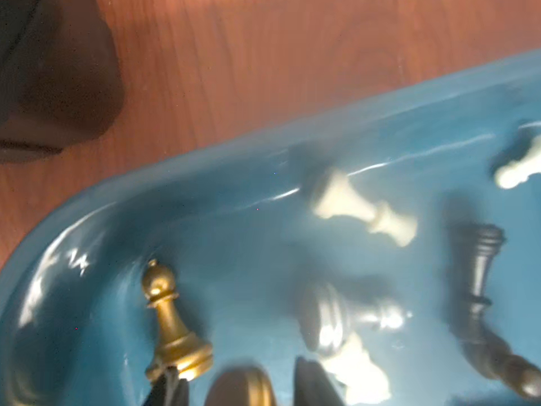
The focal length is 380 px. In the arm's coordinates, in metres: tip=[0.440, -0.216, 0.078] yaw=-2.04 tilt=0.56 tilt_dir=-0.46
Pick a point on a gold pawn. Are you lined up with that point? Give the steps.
Gold pawn: pixel (173, 322)
Spot straight below the gripper: (246, 300)
Gap right in the picture ≈ -0.027 m
Gap up in the picture ≈ -0.004 m
Picture right, in the arm's axes = (cos(yaw), sin(yaw)) = (cos(-2.04), sin(-2.04)) = (-0.452, -0.892)
Picture up, in the arm's axes = (-sin(yaw), cos(yaw)) = (0.892, -0.452)
Move = gap right × picture right + gap up × picture up = -0.027 × (-0.452, -0.892) + (-0.004) × (0.892, -0.452) = (0.009, 0.026) m
New position = tip + move = (0.440, -0.216) + (0.009, 0.026) = (0.449, -0.190) m
Distance to move = √(0.009² + 0.026²) = 0.028 m
Lined up (within 0.02 m)? 0.028 ≥ 0.02, so no
